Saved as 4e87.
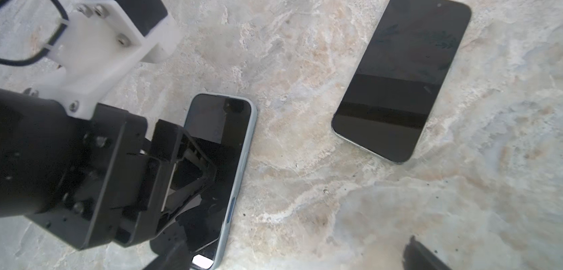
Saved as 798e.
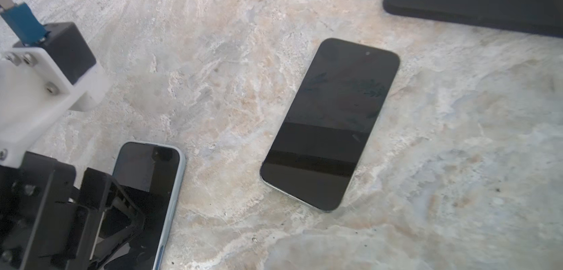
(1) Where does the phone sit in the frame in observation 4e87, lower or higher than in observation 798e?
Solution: higher
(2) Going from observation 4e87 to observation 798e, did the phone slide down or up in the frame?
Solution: down
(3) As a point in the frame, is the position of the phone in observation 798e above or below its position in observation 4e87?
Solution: below
